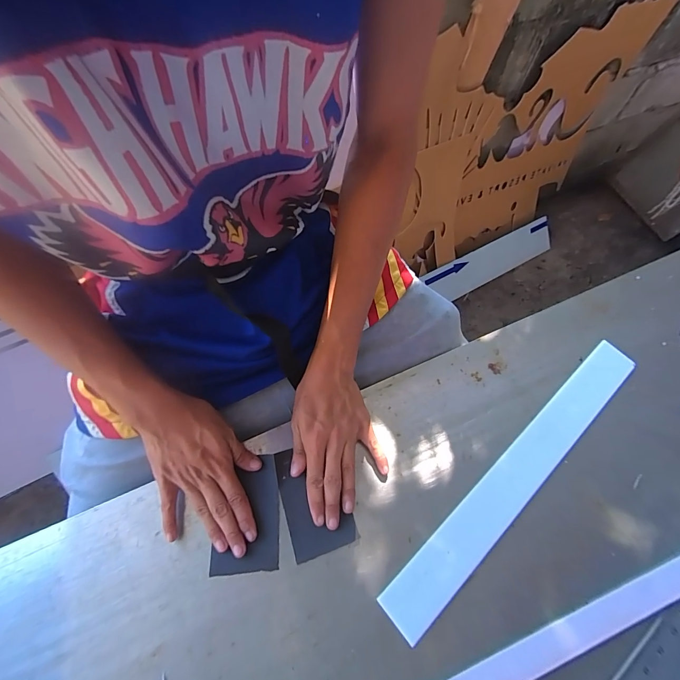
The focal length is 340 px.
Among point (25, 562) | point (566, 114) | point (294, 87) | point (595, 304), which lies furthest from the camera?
point (566, 114)

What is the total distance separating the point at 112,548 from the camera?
353 millimetres

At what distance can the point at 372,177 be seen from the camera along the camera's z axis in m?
0.34

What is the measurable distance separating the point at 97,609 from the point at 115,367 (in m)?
0.23

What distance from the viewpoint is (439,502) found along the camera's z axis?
390 millimetres

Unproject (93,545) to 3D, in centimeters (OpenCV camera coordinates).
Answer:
(-25.3, 21.1, 35.5)

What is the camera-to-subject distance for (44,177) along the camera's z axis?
7.98 inches

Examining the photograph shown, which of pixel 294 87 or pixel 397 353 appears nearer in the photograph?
pixel 294 87

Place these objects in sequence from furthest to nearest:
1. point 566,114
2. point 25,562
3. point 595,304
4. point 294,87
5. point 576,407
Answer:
point 566,114 > point 595,304 > point 576,407 > point 25,562 > point 294,87

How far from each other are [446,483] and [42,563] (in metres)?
0.43

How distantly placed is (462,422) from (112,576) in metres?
0.41

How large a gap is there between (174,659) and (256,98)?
0.48 metres

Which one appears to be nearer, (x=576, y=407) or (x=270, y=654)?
(x=270, y=654)

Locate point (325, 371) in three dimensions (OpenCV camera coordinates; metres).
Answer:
(-0.017, 0.036, 0.394)

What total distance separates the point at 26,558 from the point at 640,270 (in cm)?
90.4

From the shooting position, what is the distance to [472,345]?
0.49m

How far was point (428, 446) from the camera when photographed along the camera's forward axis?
41.7 centimetres

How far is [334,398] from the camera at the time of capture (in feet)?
1.28

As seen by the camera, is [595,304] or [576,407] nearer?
[576,407]

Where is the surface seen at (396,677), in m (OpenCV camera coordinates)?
(0.052, 0.311, 0.318)

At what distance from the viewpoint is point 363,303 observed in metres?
0.38

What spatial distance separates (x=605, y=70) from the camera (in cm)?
122.8

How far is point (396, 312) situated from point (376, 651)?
0.35 m
